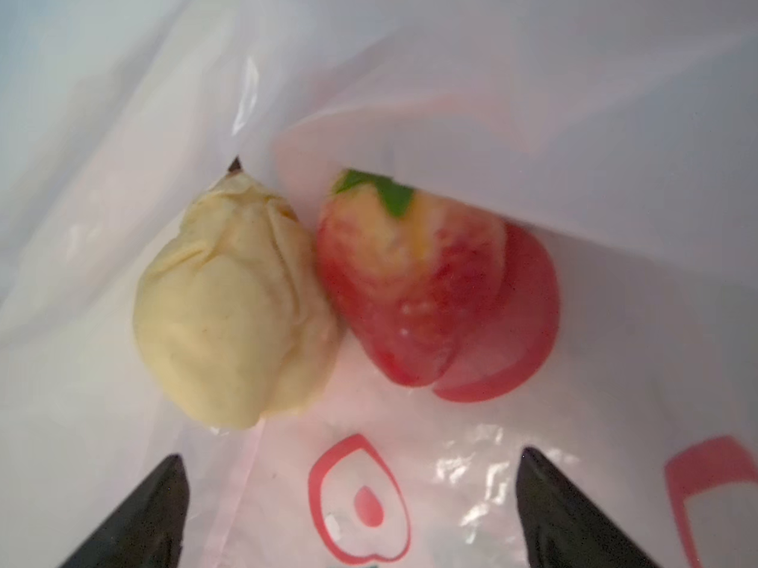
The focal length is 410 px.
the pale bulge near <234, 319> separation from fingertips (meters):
0.051
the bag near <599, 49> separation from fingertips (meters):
0.138
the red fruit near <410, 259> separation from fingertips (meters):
0.052
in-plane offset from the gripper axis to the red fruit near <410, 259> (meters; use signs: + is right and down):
0.019, -0.032
